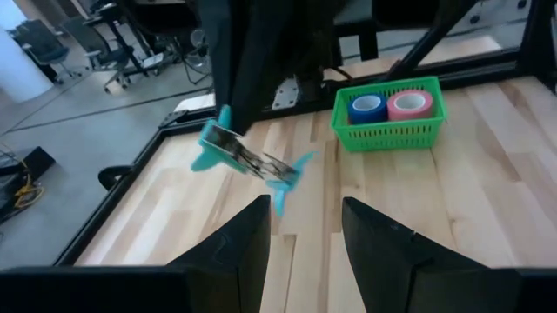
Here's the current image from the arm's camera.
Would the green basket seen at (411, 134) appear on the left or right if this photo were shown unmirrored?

Right.

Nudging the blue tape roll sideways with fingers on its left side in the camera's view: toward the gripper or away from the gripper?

Away from the gripper.

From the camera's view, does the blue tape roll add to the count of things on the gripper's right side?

Yes.

